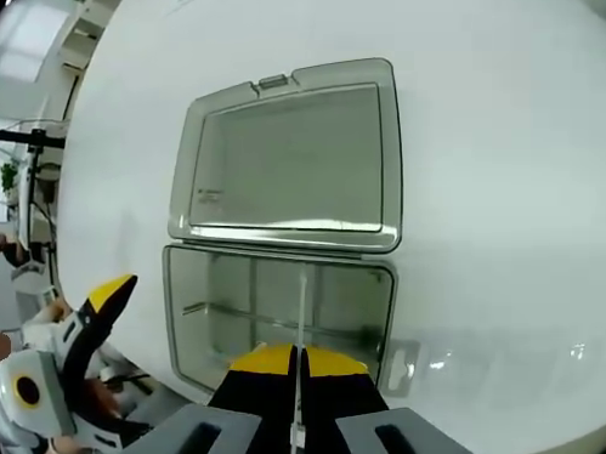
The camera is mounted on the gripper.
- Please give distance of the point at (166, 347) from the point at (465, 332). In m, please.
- About 0.297 metres.
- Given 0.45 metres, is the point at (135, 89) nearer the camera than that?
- Yes.
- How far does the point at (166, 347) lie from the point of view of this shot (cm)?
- About 24.6 centimetres.
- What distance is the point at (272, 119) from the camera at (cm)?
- About 16.7 centimetres.
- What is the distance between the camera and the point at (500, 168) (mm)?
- About 128 millimetres.
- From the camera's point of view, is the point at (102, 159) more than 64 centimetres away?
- No.
